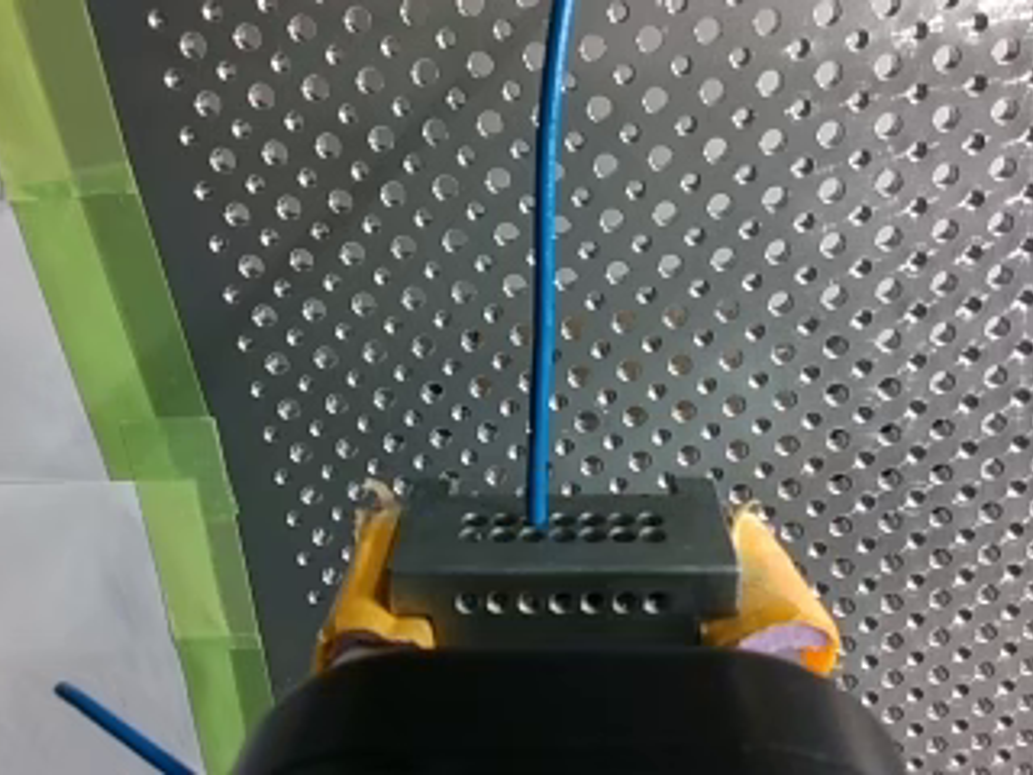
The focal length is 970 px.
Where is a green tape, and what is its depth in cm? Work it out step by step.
Location: (114, 324)
Endpoints: (79, 389), (187, 356)
Span in the image = sqrt((187 - 79)^2 + (389 - 356)^2) = 113 px
Real span: about 4.9 cm
Depth = focal length * real span / span in the image = 970 * 4.9 / 113 = 42.1 cm
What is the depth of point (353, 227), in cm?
36.8
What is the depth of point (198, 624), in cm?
44.3
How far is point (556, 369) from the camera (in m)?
0.387
